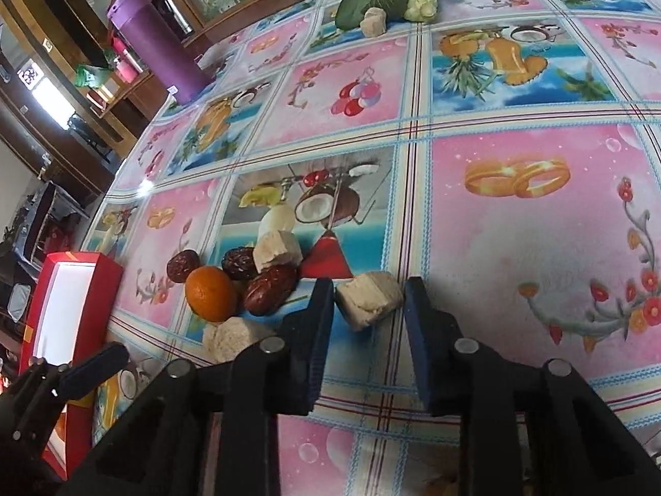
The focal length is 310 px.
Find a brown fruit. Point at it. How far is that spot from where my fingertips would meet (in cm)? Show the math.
Where the fingertips would meet: at (369, 295), depth ≈ 12.9 cm
Brown fruit: at (267, 292), depth ≈ 14.2 cm
Ahead = object depth - fingertip depth = 14.2 - 12.9 = 1.3 cm
Right of the fingertips ≈ -4.9 cm
Down from the fingertips ≈ 0.4 cm
Straight-line distance = sqrt(ahead^2 + right^2 + down^2) = sqrt(1.3^2 + (-4.9)^2 + 0.4^2) = 5.1 cm
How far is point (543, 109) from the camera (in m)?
0.155
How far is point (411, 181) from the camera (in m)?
0.162
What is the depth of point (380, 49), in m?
0.259
